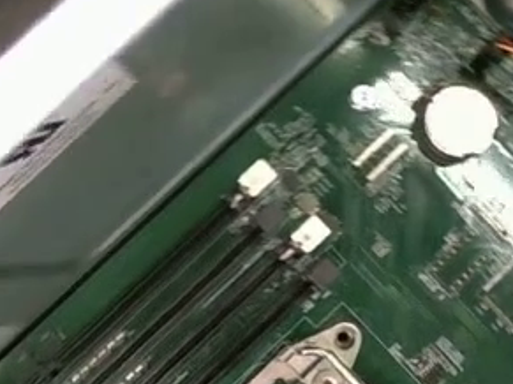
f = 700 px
<question>How wide is the round coin battery seen at [457, 118] from the gripper's point of view, in millimetres? Number only.</question>
<answer>25</answer>
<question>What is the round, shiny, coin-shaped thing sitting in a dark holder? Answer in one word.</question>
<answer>Battery</answer>
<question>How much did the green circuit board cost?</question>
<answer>I can't tell what the circuit board cost from this photo.</answer>
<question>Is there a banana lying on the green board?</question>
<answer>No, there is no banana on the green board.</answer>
